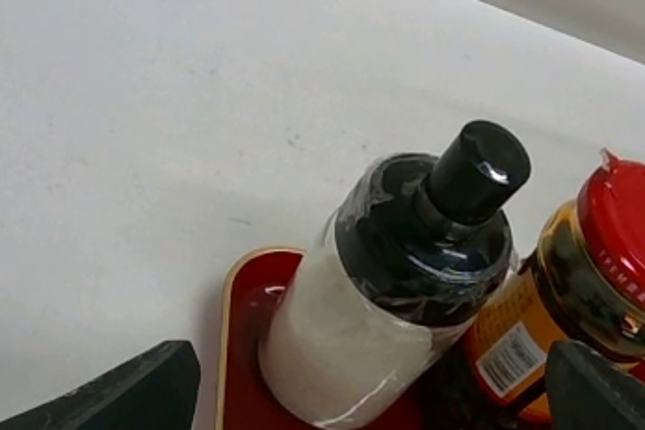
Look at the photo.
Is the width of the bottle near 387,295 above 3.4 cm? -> Yes.
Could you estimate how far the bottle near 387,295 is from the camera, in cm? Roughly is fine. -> 23 cm.
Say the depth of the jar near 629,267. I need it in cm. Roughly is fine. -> 23 cm.
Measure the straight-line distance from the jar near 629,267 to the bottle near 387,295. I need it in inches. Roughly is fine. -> 3 in.
